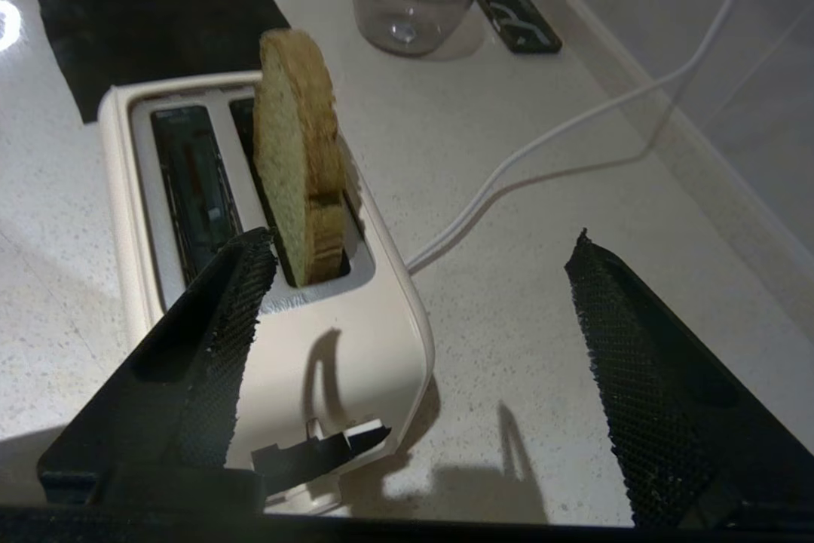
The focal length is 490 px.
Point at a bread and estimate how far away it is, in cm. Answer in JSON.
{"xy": [298, 157], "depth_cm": 19.5}
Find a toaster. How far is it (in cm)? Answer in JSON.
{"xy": [341, 351], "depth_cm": 20.5}
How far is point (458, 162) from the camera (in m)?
0.528
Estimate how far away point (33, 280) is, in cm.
38.2
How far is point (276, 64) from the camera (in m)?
0.214
